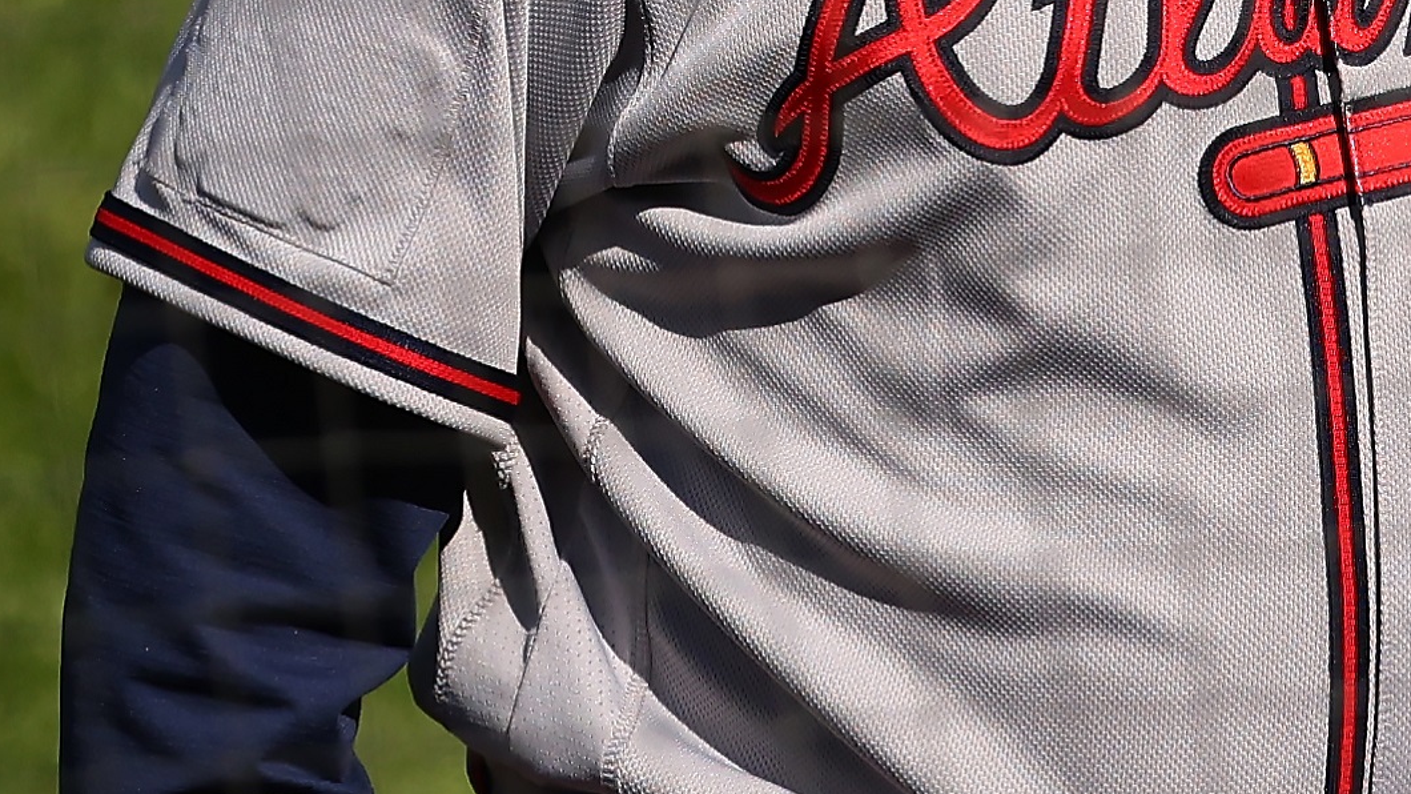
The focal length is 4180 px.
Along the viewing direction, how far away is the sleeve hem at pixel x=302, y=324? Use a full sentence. The estimated depth of the sleeve hem at pixel x=302, y=324 from the camera is 1.41 m.
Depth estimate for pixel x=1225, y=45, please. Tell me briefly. Along the camera's viewing axis, pixel x=1225, y=45 is 1.41 m out.
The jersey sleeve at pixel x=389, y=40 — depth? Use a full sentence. The picture puts the jersey sleeve at pixel x=389, y=40 at a depth of 1.39 m.
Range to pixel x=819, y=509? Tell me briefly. The distance between the lens and pixel x=819, y=509 is 1.42 m.
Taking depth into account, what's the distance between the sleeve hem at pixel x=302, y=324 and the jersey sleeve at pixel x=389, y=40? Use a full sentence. A string stretched from the sleeve hem at pixel x=302, y=324 to the jersey sleeve at pixel x=389, y=40 would measure 0.10 m.
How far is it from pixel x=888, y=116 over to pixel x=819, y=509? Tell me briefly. The distance separating pixel x=888, y=116 and pixel x=819, y=509 is roughly 0.14 m.
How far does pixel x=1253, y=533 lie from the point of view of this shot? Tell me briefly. The distance between the lens and pixel x=1253, y=533 is 1.42 m.
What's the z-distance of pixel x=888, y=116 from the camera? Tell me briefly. The distance from the camera to pixel x=888, y=116 is 1.39 m.
